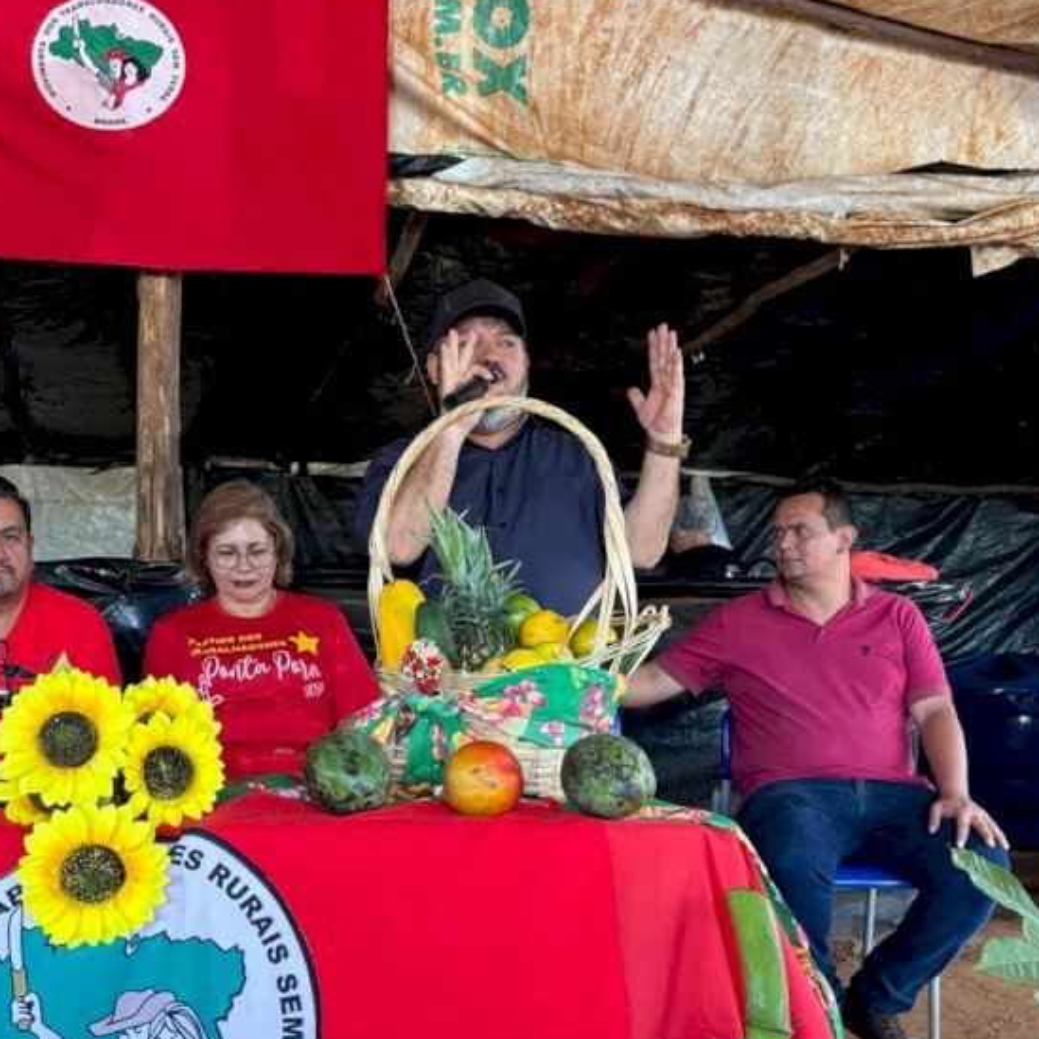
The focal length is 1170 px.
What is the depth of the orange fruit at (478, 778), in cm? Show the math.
Edges: (443, 778), (524, 778)
Physical size ≈ 10.9 cm
Size in pixels = 524 - 443 = 81 px
Depth = focal length × physical size / size in pixels = 1170 × 10.9 / 81 = 157.4 cm
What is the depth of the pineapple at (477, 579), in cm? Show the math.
Edges: (447, 507), (460, 670)
Physical size ≈ 25.1 cm
Size in pixels = √((460 - 447)² + (670 - 507)²) = 164 px
Depth = focal length × physical size / size in pixels = 1170 × 25.1 / 164 = 179.1 cm
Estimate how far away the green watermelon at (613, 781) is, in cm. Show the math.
Edges: (560, 777), (655, 778)
Physical size ≈ 12.9 cm
Size in pixels = √((655 - 560)² + (778 - 777)²) = 95 px
Depth = focal length × physical size / size in pixels = 1170 × 12.9 / 95 = 158.9 cm
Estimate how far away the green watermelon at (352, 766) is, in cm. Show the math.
Edges: (301, 771), (392, 771)
Physical size ≈ 12.5 cm
Size in pixels = 392 - 301 = 91 px
Depth = focal length × physical size / size in pixels = 1170 × 12.5 / 91 = 160.7 cm
